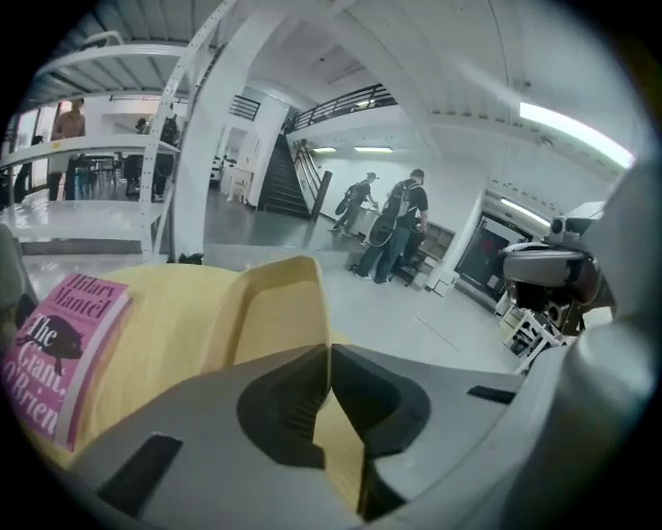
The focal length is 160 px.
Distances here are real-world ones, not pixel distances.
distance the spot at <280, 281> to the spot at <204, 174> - 1.22 meters.
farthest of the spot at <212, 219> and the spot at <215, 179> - The spot at <215, 179>.
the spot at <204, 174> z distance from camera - 0.81 meters.
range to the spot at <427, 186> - 2.91 meters.
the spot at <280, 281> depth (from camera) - 0.18 meters.
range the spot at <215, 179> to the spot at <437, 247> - 6.73 meters.
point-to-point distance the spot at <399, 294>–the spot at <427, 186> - 2.48 meters.
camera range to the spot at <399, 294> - 2.38 meters.
